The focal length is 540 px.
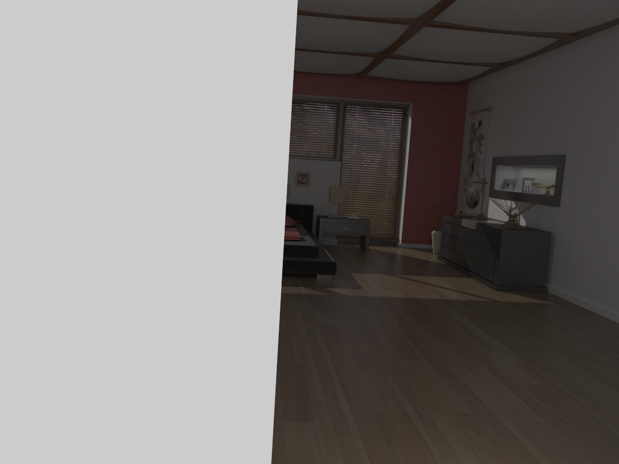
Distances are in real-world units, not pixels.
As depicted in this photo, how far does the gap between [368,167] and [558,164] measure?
3.10 metres

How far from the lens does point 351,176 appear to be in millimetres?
7925

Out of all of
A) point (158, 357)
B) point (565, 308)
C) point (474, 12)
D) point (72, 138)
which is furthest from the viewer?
point (565, 308)

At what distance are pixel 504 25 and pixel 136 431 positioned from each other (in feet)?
13.9

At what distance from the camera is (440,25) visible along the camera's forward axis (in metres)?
4.57

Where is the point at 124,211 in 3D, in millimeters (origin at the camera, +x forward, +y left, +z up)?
(1274, 439, 50)

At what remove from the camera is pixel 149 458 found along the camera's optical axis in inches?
53.3

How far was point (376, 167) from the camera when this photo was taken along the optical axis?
7.96m

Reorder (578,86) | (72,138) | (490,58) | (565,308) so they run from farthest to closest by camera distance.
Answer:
1. (490,58)
2. (578,86)
3. (565,308)
4. (72,138)

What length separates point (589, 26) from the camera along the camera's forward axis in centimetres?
438

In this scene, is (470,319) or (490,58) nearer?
(470,319)

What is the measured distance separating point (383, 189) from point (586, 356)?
4.82 metres

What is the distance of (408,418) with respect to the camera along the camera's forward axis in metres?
2.41

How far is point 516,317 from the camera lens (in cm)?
431

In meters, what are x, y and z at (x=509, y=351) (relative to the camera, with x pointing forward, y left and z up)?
(3.45, -1.28, -0.77)

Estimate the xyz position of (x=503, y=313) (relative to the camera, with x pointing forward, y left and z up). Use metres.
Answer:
(4.40, -1.60, -0.67)

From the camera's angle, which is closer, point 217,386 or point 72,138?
point 72,138

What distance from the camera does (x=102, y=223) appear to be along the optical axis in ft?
4.17

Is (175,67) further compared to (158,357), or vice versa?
(158,357)

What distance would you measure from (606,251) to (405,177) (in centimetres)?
364

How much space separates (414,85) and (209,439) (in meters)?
7.07

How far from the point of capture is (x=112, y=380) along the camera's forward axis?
1.32 metres

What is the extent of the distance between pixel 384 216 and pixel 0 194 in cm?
708
